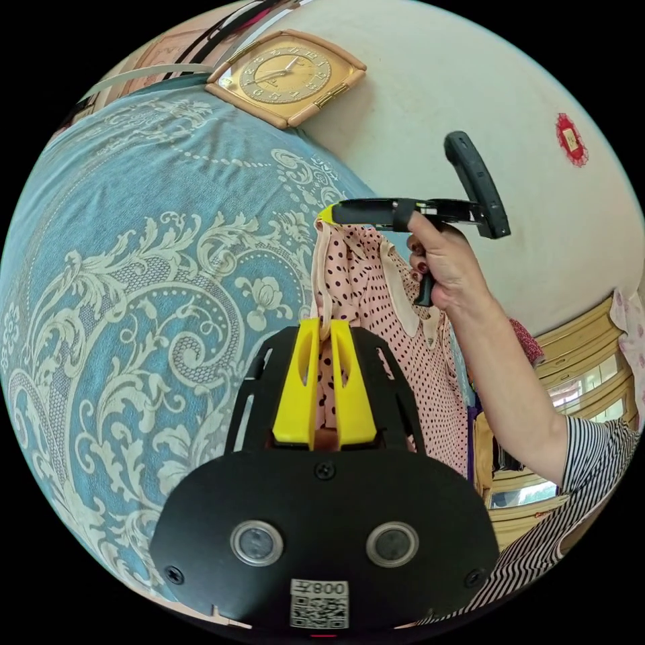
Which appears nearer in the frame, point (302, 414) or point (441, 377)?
point (302, 414)

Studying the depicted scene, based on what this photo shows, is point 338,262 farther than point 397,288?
No

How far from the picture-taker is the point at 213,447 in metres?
0.099

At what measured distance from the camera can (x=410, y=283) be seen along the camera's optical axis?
40.5 centimetres

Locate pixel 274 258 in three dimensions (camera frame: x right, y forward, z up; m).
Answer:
(-0.054, 0.191, 0.075)

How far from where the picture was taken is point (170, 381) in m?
0.096

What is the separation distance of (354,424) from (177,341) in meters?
0.123

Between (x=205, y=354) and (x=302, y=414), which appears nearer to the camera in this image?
(x=302, y=414)

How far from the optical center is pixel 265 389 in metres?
0.077

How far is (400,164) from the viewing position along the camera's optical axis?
47.0 centimetres

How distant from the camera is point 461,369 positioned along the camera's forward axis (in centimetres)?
60.5

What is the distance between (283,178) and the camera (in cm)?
25.4

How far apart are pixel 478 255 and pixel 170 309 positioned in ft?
3.507

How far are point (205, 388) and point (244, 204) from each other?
20.1 cm

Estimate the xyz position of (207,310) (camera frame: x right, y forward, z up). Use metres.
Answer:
(-0.090, 0.128, 0.014)

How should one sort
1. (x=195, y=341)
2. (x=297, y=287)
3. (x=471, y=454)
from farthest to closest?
(x=471, y=454), (x=297, y=287), (x=195, y=341)

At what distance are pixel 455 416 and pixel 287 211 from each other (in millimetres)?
582

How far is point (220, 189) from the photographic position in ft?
0.545

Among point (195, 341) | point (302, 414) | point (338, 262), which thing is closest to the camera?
point (302, 414)

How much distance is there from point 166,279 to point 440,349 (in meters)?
0.543

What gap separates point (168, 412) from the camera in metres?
0.089

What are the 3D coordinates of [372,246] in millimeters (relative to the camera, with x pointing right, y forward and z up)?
(86, 318, 148)

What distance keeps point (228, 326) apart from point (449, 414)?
48.9cm
